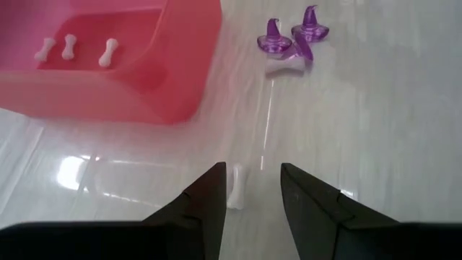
<question>Which direction in the picture, right or left, would the white bone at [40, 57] travel if it were pushed directly toward the gripper?</question>
<answer>right</answer>
<question>If this photo were placed immediately to the right of another photo, would the white bone be closer to the join than to this photo's outer edge?</question>
<answer>yes</answer>
